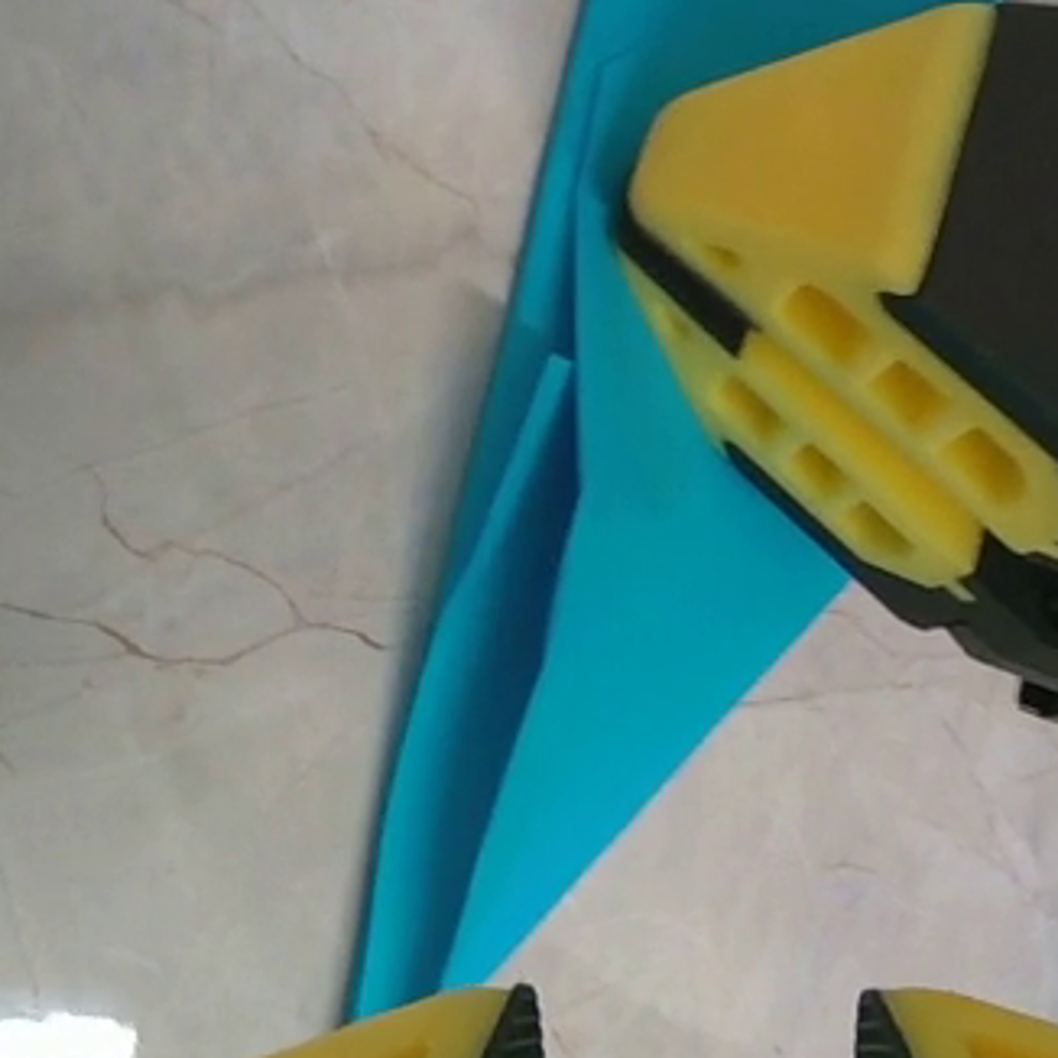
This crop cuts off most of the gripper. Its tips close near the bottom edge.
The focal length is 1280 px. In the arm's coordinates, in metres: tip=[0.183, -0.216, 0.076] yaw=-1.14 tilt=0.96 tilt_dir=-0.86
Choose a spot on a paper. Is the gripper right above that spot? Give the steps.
Paper: at (640, 631)
Where the gripper would land: (205, 847)
Gap right in the image ≈ 0.067 m
Gap up in the image ≈ 0.008 m
Image right, in the arm's axes = (cos(yaw), sin(yaw)) = (cos(-1.14), sin(-1.14)) = (0.418, -0.909)
Image up, in the arm's axes = (-sin(yaw), cos(yaw)) = (0.909, 0.418)
Move = gap right · image right + gap up · image up = 0.067 · (0.418, -0.909) + 0.008 · (0.909, 0.418) = (0.035, -0.058) m
Goal = tip + move = (0.183, -0.216) + (0.035, -0.058) = (0.218, -0.274) m
Distance to move = √(0.035² + (-0.058)²) = 0.068 m
Lined up (within 0.02 m)? 0.068 ≥ 0.02, so no
